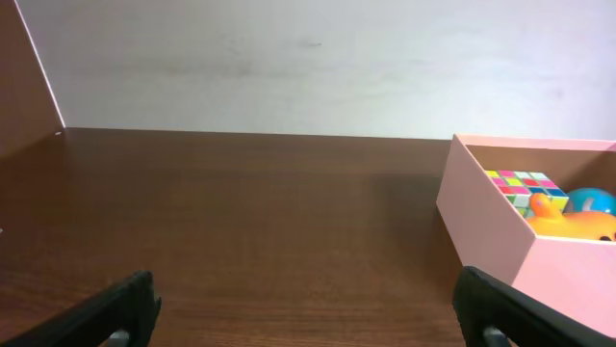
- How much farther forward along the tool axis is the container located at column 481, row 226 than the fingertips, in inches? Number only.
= 6.7
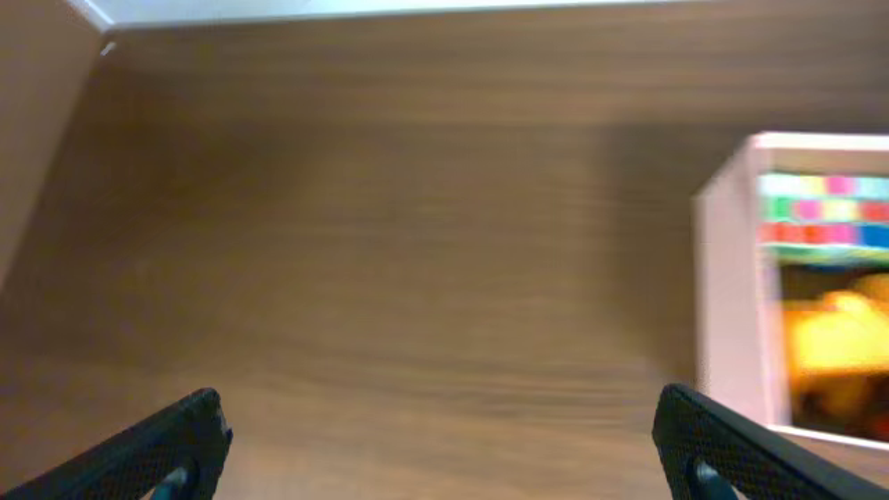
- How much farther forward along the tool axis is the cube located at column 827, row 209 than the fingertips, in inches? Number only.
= 8.9
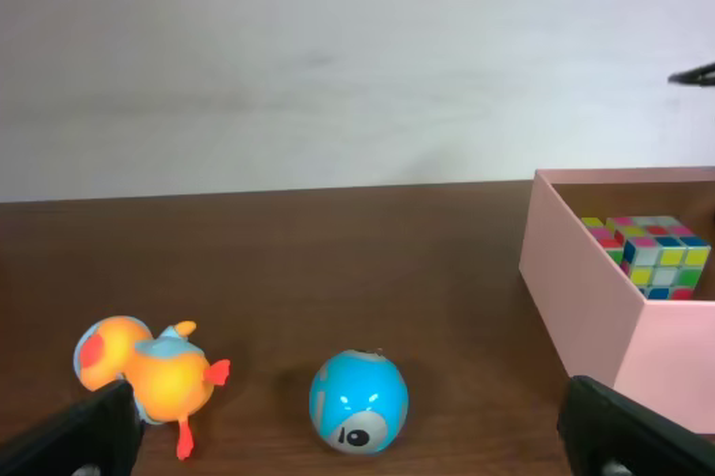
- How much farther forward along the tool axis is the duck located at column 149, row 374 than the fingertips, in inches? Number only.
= 5.4
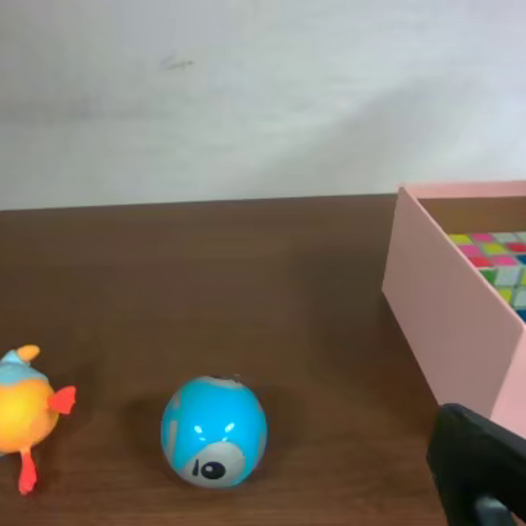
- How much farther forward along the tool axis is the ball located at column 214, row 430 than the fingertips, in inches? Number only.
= 4.3
